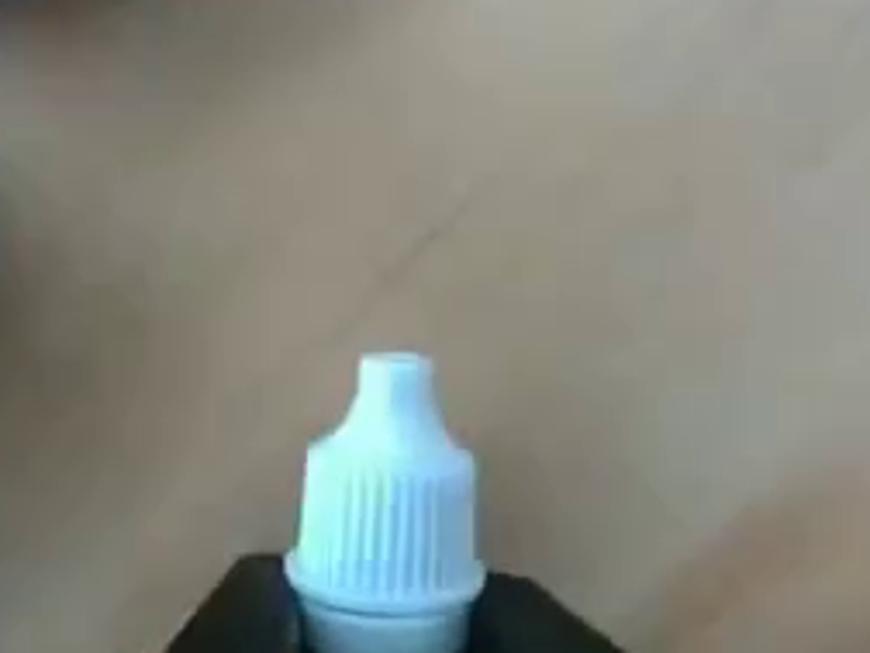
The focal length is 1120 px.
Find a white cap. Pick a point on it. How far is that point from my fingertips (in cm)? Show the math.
Where the fingertips would meet: at (393, 617), depth: about 11.0 cm
White cap: at (384, 516), depth: about 9.1 cm
Forward = object depth - fingertip depth = 9.1 - 11.0 = -1.9 cm
Right of the fingertips: about -0.2 cm
Down from the fingertips: about -1.1 cm
Distance = sqrt(forward^2 + right^2 + down^2) = sqrt((-1.9)^2 + (-0.2)^2 + (-1.1)^2) = 2.2 cm
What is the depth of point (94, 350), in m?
0.116
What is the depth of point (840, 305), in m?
0.118
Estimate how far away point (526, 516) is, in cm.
12.2
